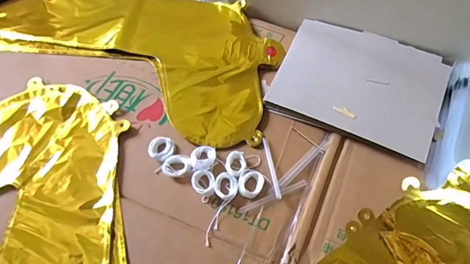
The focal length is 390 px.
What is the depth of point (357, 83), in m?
0.478
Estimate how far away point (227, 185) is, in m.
0.404
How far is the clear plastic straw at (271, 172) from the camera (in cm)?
42.7
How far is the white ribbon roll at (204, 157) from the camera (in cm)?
42.6
